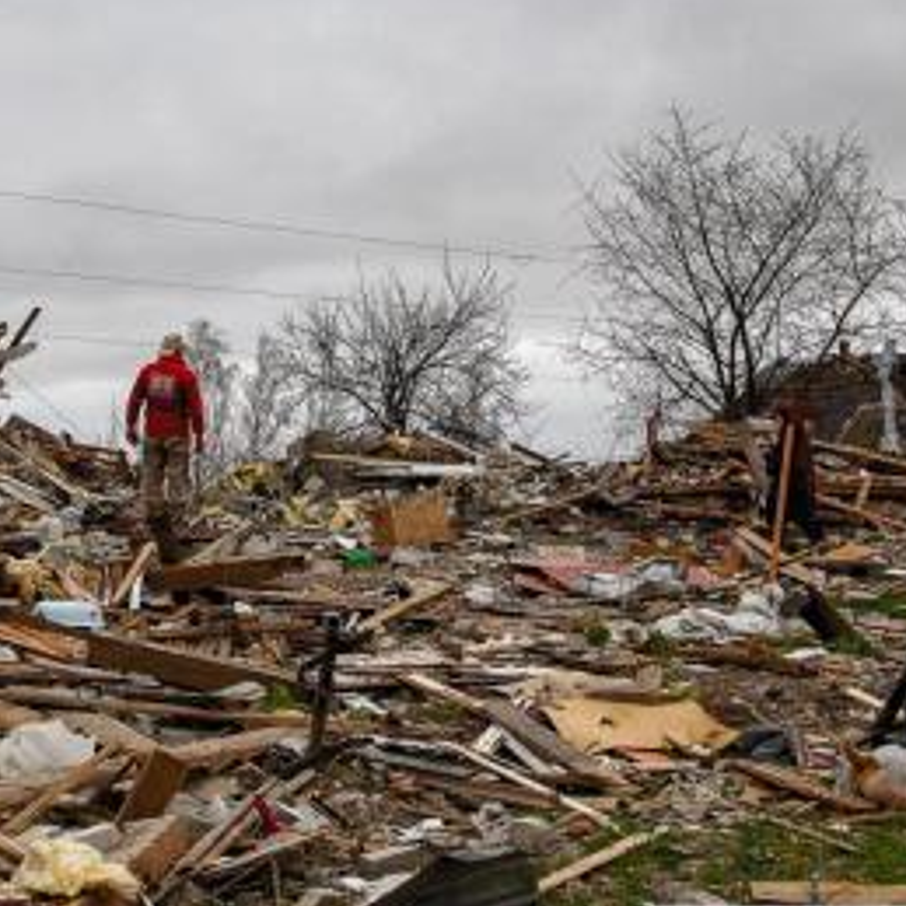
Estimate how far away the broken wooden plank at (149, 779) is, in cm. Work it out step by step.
Opposite edges: (165, 747), (133, 822)
Actual size ≈ 31.7 cm
Apparent size = √((165 − 133)² + (822 − 747)²) = 82 px
Focal length ≈ 1380 px
Depth = focal length × actual size / apparent size = 1380 × 31.7 / 82 = 533.5 cm
